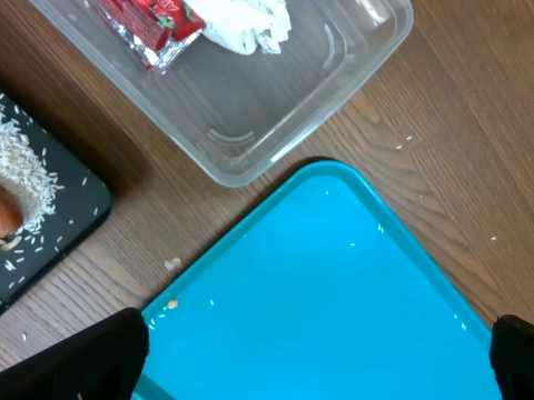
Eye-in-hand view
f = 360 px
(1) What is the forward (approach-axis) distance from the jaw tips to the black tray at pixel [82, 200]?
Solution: 20 cm or so.
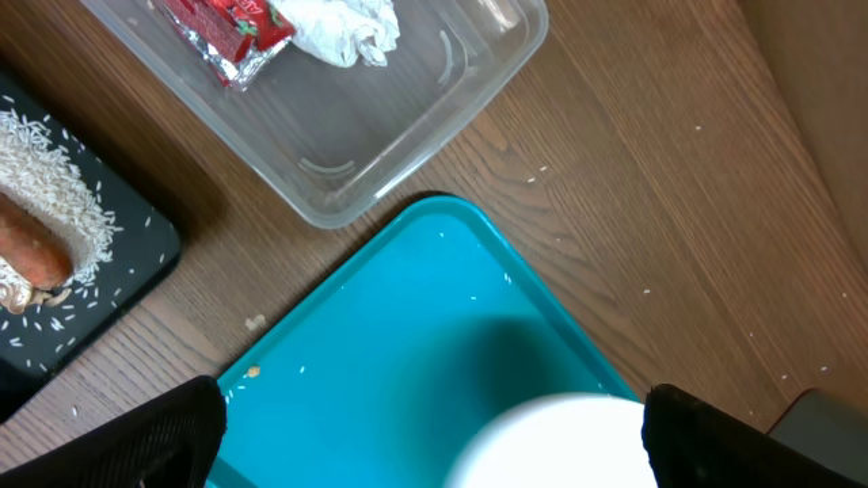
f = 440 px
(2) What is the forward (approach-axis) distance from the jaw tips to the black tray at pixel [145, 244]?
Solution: 20 cm or so.
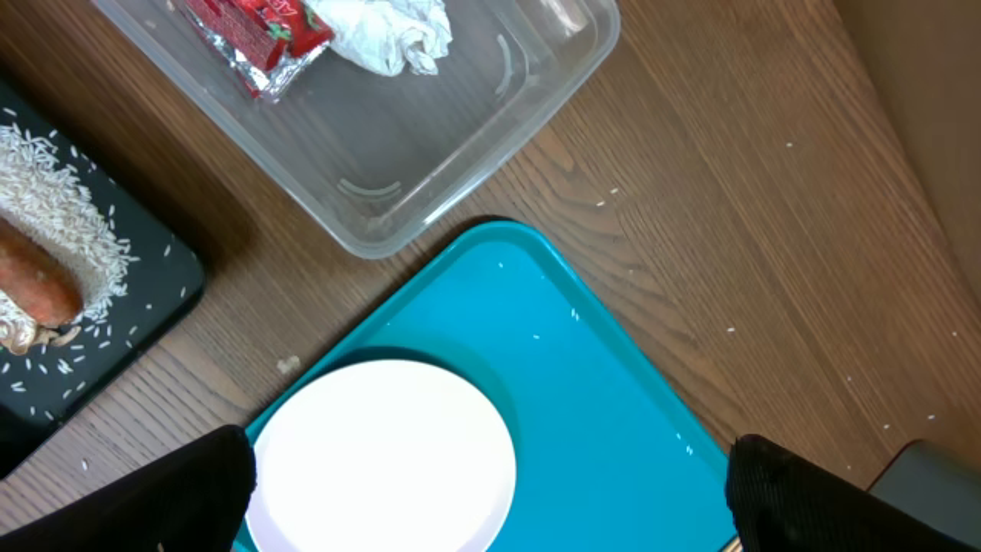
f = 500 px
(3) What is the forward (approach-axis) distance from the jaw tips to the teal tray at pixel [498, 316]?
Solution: 25 cm or so.
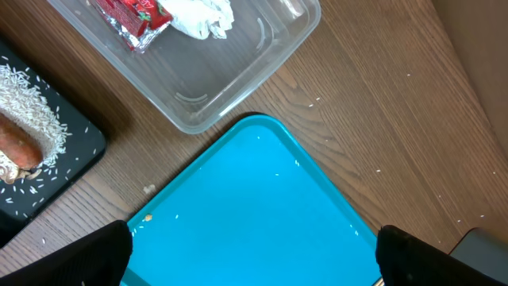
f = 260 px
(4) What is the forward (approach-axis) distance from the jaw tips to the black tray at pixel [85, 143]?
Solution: 20 cm or so.
